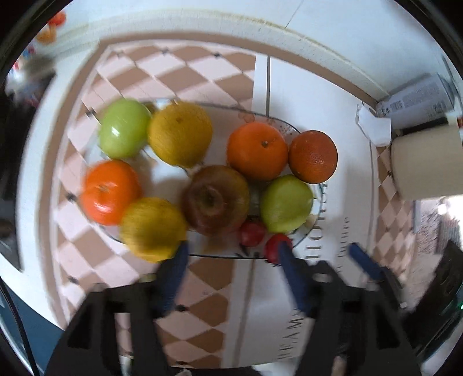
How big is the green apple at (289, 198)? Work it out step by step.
Actual span ≈ 5.8 cm
Edges: (268, 231), (301, 181)
Apparent span = sqrt((301 - 268)^2 + (231 - 181)^2) = 60 px
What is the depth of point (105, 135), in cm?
12.2
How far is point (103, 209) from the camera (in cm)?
12.1
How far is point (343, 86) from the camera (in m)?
0.252
